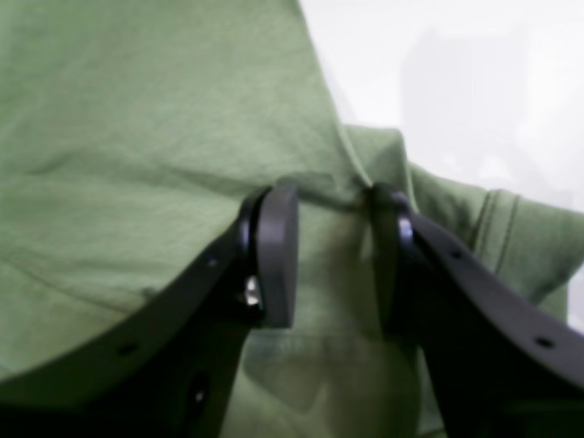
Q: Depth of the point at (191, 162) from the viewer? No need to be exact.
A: 5 inches.
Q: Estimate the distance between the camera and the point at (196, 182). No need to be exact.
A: 5 inches.
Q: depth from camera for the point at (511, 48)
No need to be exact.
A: 4 inches.
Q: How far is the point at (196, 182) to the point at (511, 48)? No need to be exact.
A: 5 inches.
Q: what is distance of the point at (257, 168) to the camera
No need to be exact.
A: 5 inches.
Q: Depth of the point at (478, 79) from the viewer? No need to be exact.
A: 5 inches.
